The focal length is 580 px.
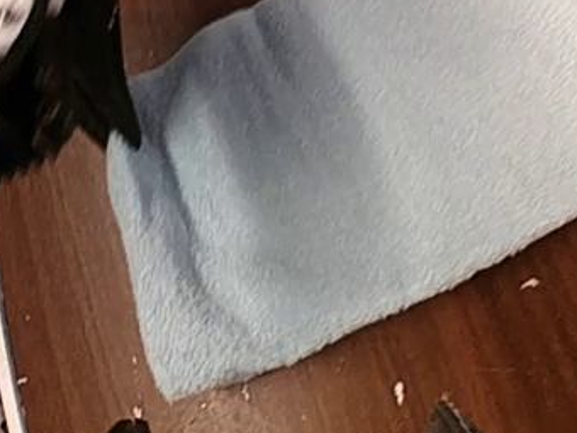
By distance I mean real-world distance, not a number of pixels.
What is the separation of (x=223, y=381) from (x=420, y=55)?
0.522ft

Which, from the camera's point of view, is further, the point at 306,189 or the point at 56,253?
the point at 56,253

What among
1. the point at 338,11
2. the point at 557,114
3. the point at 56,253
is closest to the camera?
the point at 557,114

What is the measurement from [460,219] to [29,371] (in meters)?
0.218

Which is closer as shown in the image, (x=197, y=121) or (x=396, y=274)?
(x=396, y=274)

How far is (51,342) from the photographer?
267 millimetres

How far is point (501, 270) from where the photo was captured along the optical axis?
224mm

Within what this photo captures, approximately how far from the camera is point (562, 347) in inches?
8.34

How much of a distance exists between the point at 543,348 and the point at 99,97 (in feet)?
0.670

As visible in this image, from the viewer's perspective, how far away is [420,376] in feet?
0.734

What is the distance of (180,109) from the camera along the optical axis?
264mm

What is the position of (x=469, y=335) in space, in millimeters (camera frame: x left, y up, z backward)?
(-72, -49, -222)

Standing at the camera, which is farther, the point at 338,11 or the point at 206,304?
the point at 338,11

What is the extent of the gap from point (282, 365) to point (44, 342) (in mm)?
128

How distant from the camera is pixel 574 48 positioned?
0.221 meters

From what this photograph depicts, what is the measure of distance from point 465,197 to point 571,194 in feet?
0.140

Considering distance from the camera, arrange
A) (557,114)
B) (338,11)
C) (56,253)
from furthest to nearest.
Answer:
1. (56,253)
2. (338,11)
3. (557,114)

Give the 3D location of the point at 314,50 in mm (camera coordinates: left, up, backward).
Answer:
(-12, 75, -253)

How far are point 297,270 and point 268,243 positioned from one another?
1.7 centimetres

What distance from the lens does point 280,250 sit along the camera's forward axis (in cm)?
23.4

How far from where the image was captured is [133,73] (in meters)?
0.288

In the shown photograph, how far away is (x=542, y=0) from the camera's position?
0.229 metres

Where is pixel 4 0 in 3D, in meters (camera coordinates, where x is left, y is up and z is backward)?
(0.080, 0.059, -0.140)
